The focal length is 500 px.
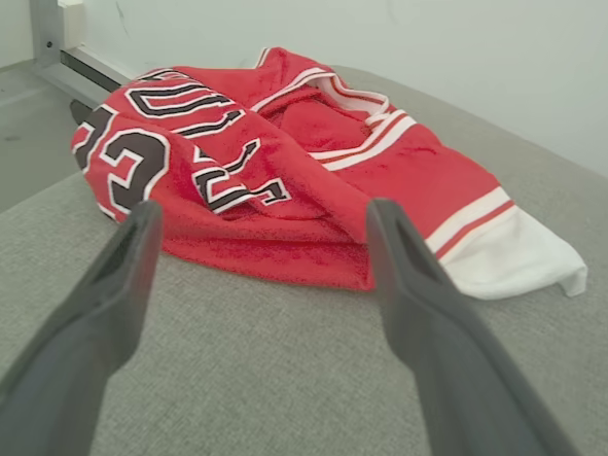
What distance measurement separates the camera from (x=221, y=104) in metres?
0.31

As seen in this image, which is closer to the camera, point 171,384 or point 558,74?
point 171,384

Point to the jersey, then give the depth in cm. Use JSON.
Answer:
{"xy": [276, 172], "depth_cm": 27.6}

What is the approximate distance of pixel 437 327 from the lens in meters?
0.08

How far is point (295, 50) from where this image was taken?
0.71 metres

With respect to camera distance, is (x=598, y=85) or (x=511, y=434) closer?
(x=511, y=434)

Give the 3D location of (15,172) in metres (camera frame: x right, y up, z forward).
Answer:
(-0.477, 0.092, 0.778)

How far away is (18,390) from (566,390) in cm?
25.2

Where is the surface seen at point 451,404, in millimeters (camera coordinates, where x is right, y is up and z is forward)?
(21, -25, 73)

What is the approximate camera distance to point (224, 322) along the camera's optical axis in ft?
0.77

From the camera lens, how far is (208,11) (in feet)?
2.46

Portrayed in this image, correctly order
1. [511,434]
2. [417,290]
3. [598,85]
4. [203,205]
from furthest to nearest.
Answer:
1. [598,85]
2. [203,205]
3. [417,290]
4. [511,434]

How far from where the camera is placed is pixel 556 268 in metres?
0.28

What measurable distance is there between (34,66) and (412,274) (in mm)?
980

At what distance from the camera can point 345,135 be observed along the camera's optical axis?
0.33m

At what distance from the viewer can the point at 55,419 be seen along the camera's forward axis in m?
0.06

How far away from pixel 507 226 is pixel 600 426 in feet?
0.34

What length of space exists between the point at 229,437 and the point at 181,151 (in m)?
0.14
